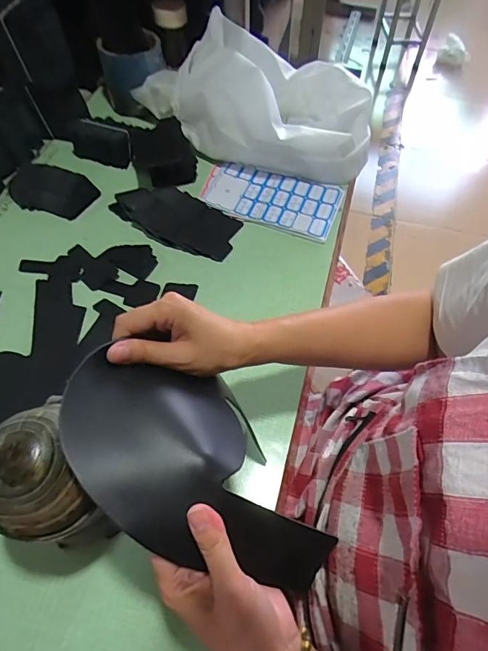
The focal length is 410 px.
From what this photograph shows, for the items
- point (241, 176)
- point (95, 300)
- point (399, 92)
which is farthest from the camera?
point (399, 92)

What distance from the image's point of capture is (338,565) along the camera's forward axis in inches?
12.65

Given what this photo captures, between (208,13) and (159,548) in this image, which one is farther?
(208,13)

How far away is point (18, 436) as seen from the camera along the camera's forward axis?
0.970 feet

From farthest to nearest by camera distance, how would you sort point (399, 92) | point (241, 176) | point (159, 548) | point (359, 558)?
point (399, 92) → point (241, 176) → point (359, 558) → point (159, 548)

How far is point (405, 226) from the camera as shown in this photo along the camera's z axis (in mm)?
1668

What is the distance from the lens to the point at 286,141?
613 mm

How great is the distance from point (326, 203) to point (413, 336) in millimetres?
340

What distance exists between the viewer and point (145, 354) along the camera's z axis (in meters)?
0.324

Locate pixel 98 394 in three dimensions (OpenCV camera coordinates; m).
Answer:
(-0.104, 0.050, 0.298)

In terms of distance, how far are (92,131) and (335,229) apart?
1.375 feet

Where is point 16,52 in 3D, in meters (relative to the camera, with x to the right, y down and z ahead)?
(-0.322, -0.387, 0.606)

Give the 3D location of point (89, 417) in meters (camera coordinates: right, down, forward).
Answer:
(-0.106, 0.064, 0.287)

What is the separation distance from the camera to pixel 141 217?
0.607 metres

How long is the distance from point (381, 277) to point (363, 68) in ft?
5.166

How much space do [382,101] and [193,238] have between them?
6.872ft

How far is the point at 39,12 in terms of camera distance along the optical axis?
23.60 inches

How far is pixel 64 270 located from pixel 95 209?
12.6cm

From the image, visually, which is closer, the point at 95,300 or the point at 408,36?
the point at 95,300

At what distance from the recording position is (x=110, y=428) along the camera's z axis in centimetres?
28.9

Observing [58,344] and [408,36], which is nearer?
[58,344]

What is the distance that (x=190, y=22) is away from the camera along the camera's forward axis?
722 mm

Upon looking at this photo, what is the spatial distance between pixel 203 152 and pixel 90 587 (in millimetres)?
630
